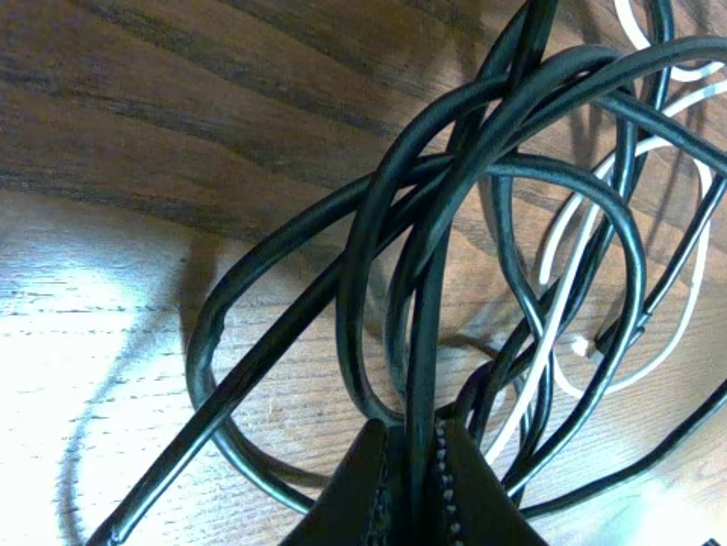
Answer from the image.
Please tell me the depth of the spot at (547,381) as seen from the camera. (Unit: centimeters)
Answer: approx. 14.1 centimeters
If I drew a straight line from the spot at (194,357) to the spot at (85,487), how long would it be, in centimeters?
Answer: approx. 4.0 centimeters
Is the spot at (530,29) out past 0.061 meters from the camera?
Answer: yes
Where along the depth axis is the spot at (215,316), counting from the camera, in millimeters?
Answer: approx. 96 millimeters
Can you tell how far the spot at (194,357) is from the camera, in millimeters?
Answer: approx. 99 millimeters
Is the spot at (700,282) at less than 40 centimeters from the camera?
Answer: yes
